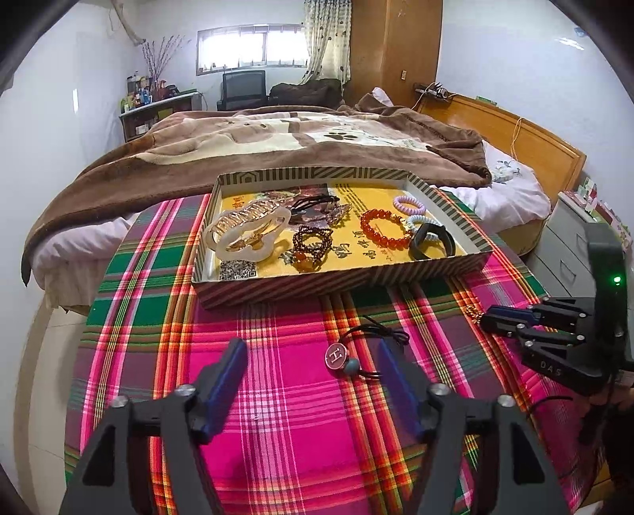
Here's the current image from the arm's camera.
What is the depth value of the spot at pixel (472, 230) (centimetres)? approx. 26.9 centimetres
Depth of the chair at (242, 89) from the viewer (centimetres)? approx. 177.0 centimetres
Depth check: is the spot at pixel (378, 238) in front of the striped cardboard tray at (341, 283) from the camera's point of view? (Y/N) N
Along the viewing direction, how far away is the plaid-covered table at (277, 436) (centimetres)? approx. 13.2 centimetres
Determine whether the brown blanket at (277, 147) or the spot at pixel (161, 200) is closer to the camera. the spot at pixel (161, 200)
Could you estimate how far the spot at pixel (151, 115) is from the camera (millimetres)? approx. 1486 millimetres
